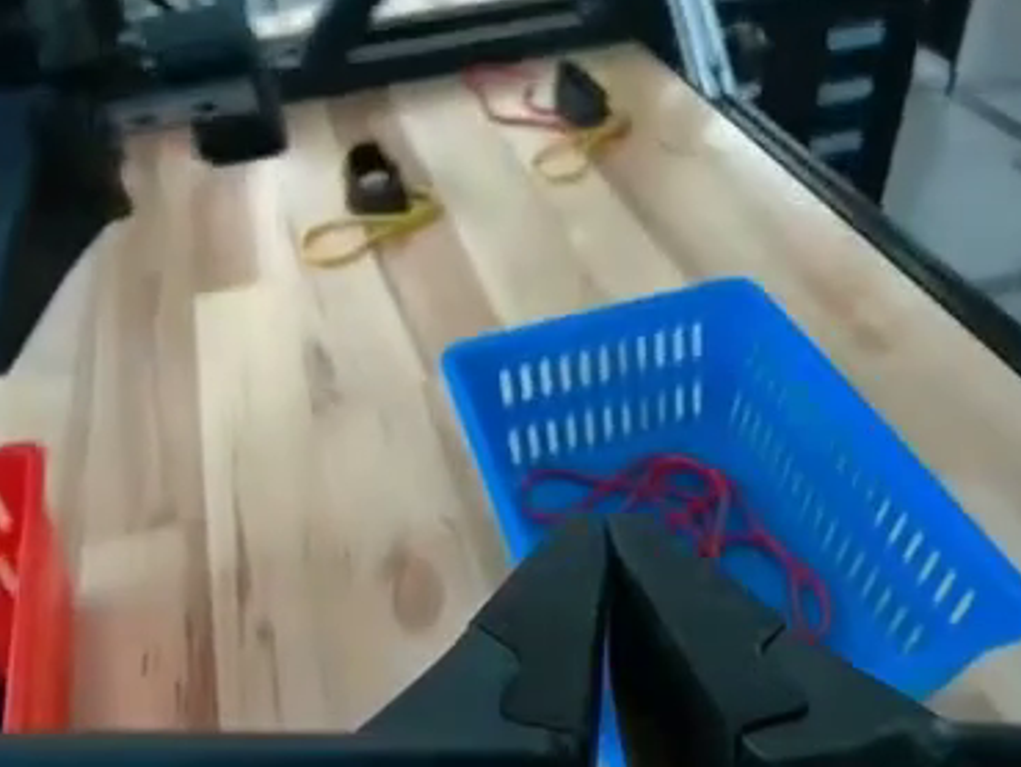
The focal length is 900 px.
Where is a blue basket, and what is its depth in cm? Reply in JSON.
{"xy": [682, 373], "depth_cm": 32.4}
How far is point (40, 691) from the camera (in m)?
0.225
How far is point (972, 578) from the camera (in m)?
0.225
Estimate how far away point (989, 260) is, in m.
1.848
